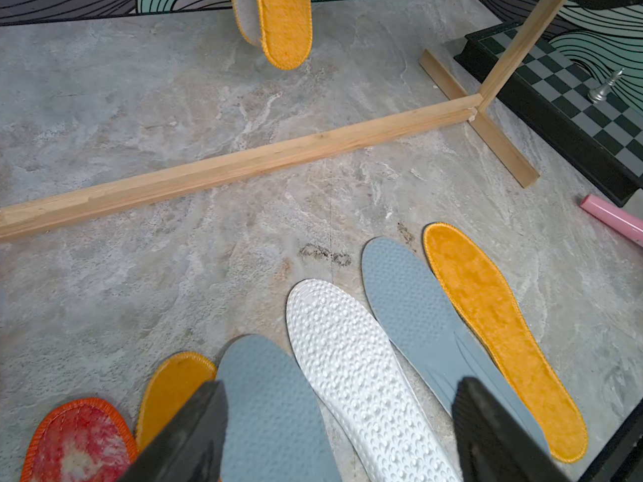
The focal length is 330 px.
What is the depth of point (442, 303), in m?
0.355
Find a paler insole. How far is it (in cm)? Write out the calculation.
Pixel: (345, 355)
Edges: (333, 413), (404, 377)
Apparent size = sqrt((404 - 333)**2 + (413 - 377)**2) = 80 px
Actual size ~ 7.1 cm
Depth = focal length * actual size / apparent size = 330 * 7.1 / 80 = 29.3 cm
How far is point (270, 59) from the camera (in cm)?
36.8
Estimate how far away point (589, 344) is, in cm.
37.0
